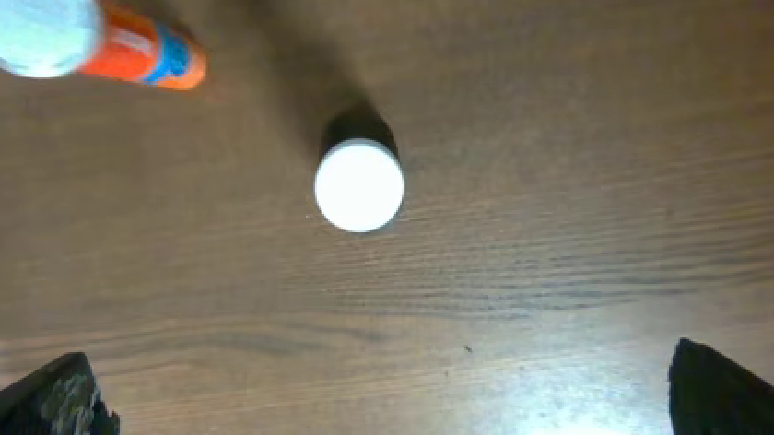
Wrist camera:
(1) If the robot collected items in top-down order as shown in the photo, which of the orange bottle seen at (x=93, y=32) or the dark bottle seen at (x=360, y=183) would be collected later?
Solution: the dark bottle
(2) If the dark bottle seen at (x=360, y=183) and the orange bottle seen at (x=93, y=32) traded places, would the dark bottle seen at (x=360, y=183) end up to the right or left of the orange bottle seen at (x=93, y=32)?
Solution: left
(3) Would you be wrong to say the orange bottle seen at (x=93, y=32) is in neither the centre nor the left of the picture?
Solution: yes
